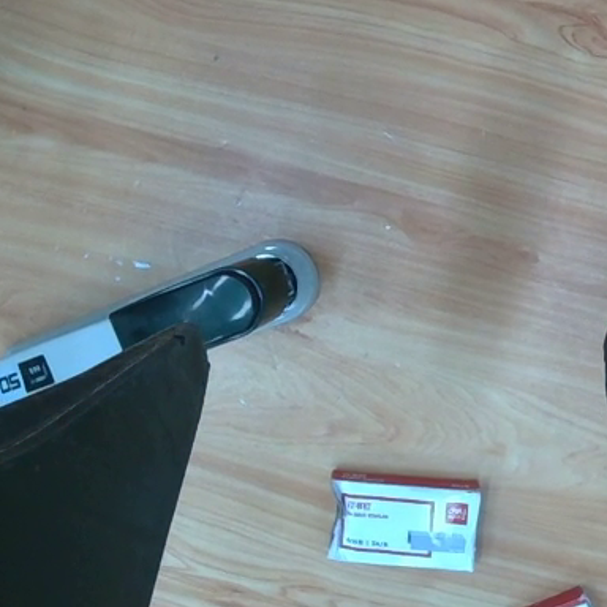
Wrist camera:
How long is the white-and-red box seen at (408, 517) please?
Approximately 0.064 metres.

how wide is the white-and-red box seen at (408, 517), more than 0.02 metres?
yep

Where along the depth axis is the white-and-red box seen at (408, 517), counting from the camera?
It's roughly 0.306 metres from the lens.

